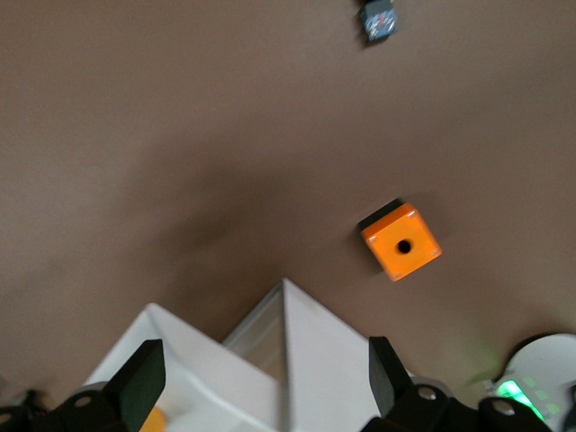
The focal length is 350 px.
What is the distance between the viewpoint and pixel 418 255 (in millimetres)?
466

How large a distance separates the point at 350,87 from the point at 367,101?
2.9cm

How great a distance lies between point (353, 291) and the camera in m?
0.551

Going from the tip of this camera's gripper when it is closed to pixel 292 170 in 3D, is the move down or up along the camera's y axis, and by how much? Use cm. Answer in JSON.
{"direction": "up", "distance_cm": 12.6}

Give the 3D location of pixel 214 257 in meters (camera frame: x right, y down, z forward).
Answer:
(-0.115, 0.062, 0.530)

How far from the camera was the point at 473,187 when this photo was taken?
1.644 feet

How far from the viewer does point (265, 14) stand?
0.427m

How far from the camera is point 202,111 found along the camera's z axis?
463 millimetres

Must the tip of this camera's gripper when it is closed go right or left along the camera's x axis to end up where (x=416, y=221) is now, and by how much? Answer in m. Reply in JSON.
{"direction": "right", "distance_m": 0.175}

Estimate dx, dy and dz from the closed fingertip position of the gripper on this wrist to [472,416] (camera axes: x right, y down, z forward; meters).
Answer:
(0.064, -0.002, -0.063)

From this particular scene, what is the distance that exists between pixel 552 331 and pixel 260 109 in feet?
1.972

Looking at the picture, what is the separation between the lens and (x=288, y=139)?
1.563ft

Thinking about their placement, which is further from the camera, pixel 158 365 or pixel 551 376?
pixel 551 376

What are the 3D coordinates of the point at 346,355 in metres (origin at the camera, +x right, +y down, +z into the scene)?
(0.077, 0.185, 0.467)

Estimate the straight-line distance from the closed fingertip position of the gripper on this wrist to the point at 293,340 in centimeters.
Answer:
23.7

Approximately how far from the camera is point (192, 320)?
0.564 m

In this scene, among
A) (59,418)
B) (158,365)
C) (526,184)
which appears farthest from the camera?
(526,184)

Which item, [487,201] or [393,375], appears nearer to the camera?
[393,375]

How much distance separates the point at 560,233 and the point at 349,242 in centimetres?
32.3

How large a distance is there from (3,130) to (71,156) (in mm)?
92

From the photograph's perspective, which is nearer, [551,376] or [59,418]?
[59,418]

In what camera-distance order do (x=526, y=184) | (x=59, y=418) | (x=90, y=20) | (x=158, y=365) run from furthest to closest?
(x=526, y=184)
(x=90, y=20)
(x=158, y=365)
(x=59, y=418)

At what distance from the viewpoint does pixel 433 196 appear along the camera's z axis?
0.505 meters

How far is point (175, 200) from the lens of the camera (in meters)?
0.502

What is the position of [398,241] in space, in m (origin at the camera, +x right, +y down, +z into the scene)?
(0.143, 0.032, 0.459)

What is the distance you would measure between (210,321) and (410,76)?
0.471 metres

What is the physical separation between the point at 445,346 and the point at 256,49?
55.3 centimetres
